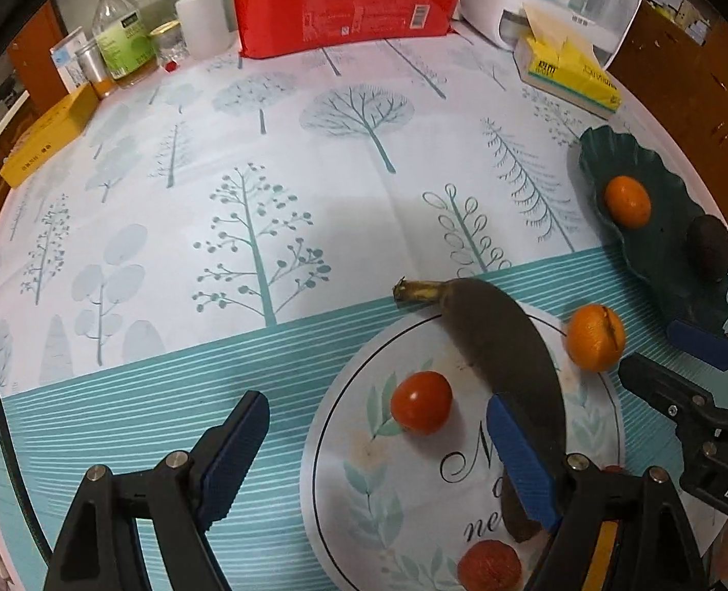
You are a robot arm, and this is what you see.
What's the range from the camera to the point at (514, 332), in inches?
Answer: 5.4 inches
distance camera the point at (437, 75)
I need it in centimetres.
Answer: 26.6 centimetres
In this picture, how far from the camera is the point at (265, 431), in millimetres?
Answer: 106 millimetres
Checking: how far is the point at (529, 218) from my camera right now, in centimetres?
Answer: 19.6 centimetres
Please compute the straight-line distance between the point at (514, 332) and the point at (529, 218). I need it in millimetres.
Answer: 104 millimetres
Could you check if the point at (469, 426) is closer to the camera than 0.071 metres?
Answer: No
